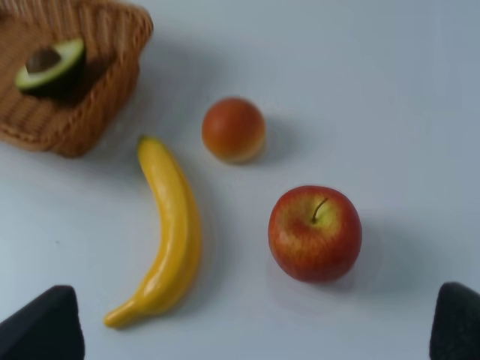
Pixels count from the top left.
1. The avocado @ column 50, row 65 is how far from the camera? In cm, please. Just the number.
47.5
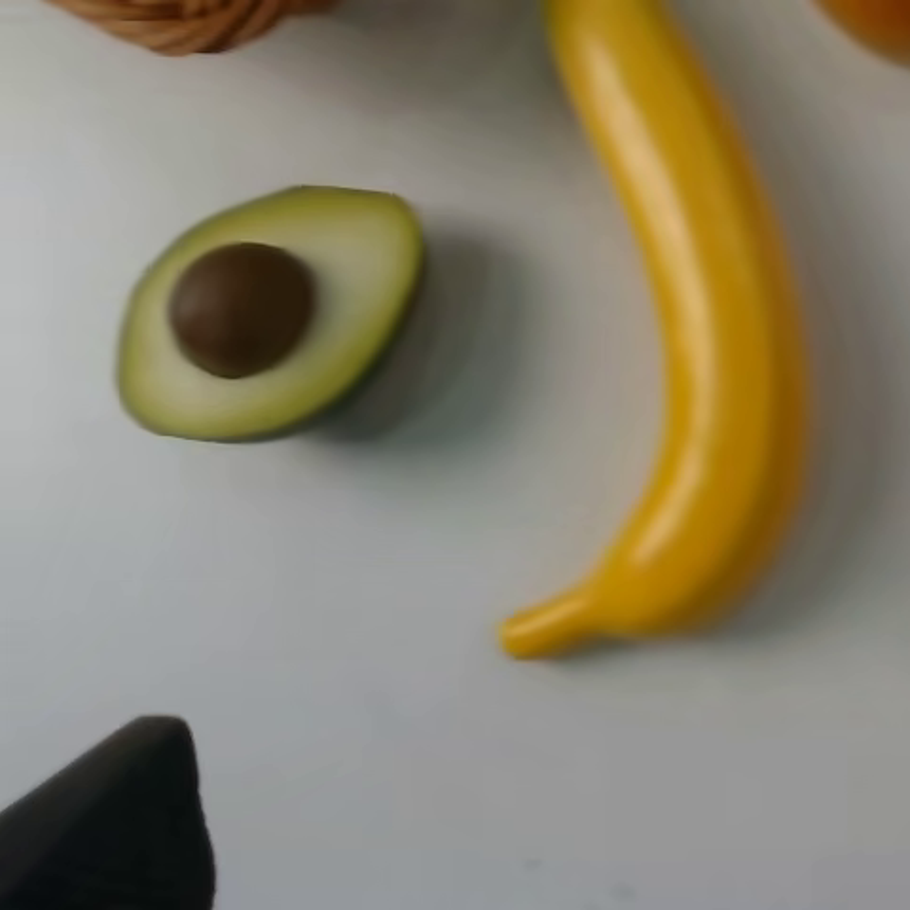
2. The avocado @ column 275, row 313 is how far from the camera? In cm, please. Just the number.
29.6
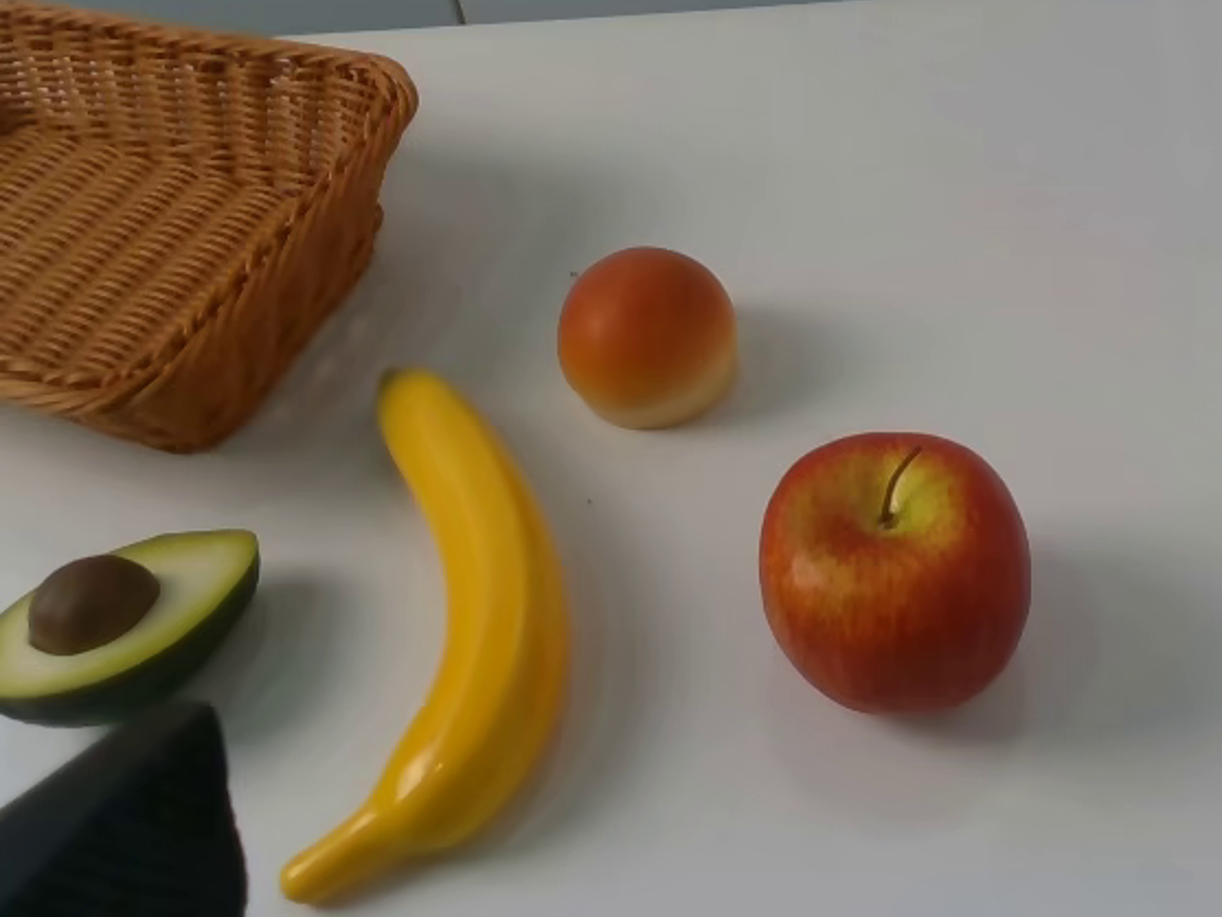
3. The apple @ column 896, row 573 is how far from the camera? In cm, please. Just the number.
35.0
